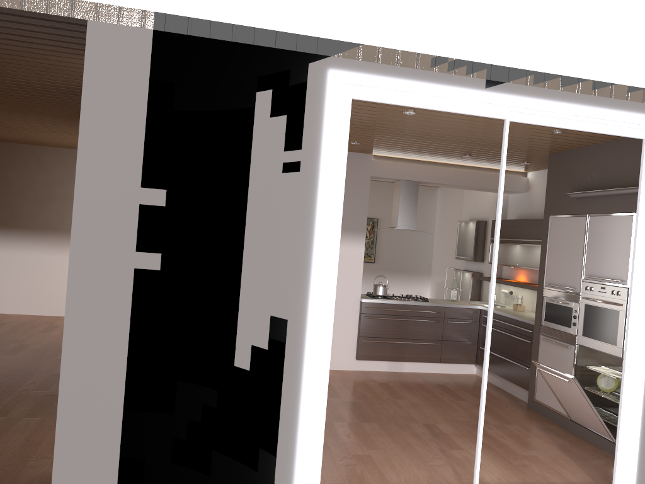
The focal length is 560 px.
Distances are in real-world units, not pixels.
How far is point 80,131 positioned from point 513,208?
6085 mm

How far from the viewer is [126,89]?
3.08 metres

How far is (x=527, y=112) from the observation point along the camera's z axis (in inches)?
142

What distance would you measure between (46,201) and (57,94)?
14.8 feet

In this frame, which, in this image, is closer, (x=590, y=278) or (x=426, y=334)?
(x=590, y=278)

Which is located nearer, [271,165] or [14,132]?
[271,165]

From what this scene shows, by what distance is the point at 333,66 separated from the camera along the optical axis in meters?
3.30

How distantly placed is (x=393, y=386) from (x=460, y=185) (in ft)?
8.84

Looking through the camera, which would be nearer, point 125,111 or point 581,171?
point 125,111

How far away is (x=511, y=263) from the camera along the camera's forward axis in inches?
277

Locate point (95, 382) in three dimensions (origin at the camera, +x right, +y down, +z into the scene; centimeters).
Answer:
(-125, 77, 308)

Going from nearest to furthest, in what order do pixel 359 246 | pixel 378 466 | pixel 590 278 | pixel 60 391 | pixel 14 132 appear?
pixel 60 391, pixel 378 466, pixel 590 278, pixel 359 246, pixel 14 132

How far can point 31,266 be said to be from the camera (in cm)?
891

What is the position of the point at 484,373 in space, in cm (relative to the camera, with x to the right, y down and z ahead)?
(104, 85, 360)

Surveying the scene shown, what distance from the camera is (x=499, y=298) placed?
783 cm

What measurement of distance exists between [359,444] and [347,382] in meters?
1.87

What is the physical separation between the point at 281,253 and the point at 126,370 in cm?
108

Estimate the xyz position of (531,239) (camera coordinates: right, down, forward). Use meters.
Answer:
(2.46, -0.03, 6.58)

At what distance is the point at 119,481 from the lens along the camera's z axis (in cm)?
312

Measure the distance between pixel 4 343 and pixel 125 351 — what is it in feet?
15.5

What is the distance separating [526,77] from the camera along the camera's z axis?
3.56 m

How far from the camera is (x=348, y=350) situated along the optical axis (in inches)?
273

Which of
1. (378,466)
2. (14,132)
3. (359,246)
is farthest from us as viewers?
(14,132)
